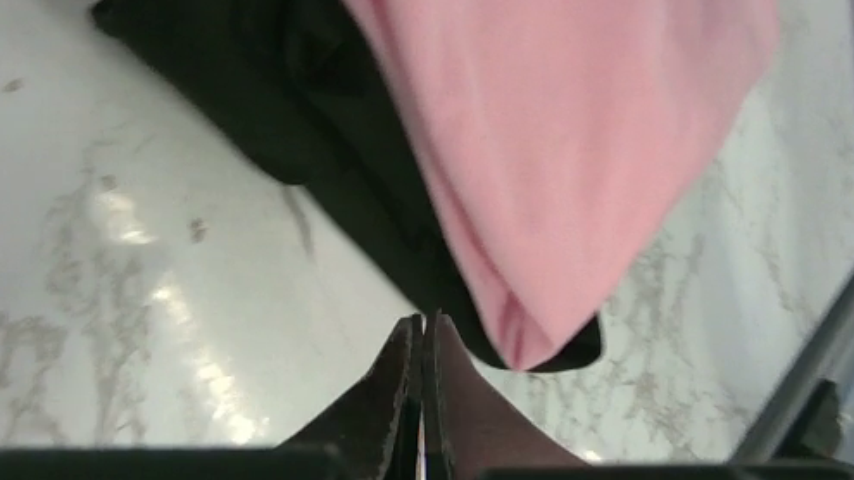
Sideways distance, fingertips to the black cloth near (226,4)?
left by 5.3 cm
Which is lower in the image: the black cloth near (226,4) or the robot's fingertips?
the robot's fingertips
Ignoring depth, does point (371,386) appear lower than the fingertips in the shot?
yes
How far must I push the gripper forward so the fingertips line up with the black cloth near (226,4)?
8.5 cm
